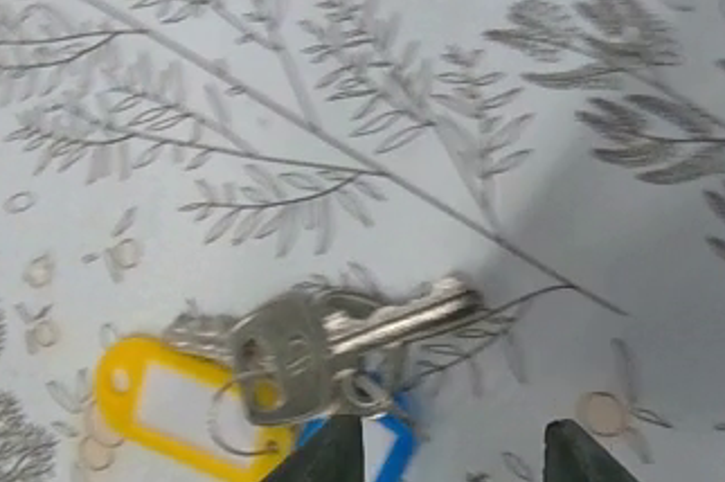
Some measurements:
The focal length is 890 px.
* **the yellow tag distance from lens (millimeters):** 184
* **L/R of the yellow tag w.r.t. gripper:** left
